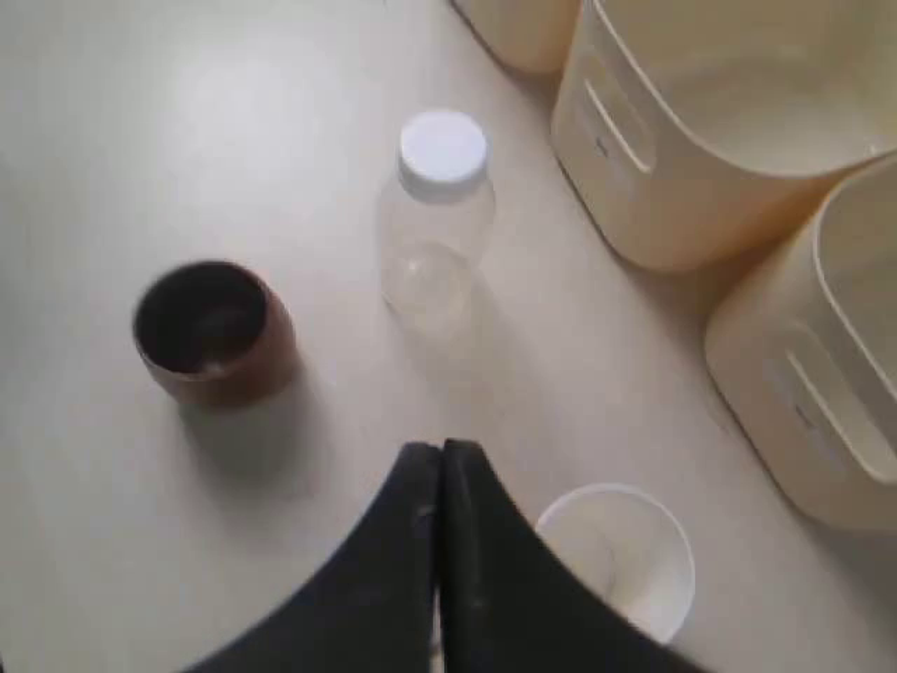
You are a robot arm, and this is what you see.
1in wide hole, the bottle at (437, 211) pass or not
Nope
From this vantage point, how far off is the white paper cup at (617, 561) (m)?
0.378m
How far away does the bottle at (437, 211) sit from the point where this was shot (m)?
0.309m
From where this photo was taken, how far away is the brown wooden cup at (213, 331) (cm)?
38.3cm
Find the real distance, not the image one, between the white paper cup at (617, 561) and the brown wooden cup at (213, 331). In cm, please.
25.4cm
